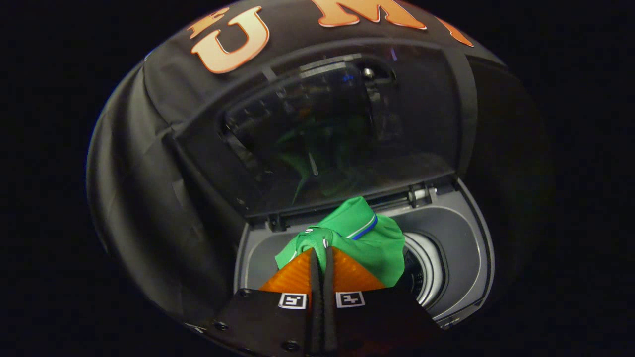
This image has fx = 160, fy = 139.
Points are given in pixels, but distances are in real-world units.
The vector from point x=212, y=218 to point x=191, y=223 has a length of 11.4 cm.
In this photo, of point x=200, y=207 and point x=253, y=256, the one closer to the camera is point x=253, y=256.
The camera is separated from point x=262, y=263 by 26.8 cm.
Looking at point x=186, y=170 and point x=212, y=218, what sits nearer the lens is point x=186, y=170.
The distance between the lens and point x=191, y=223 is 43.1 cm.
